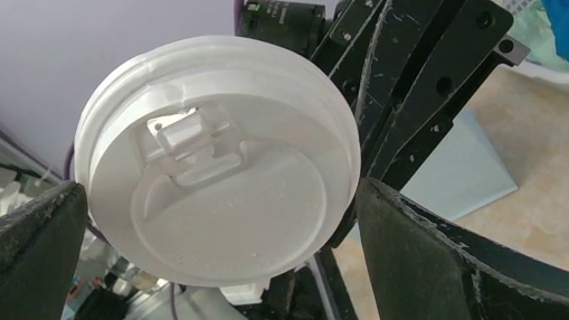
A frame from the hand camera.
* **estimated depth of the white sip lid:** 5 in.
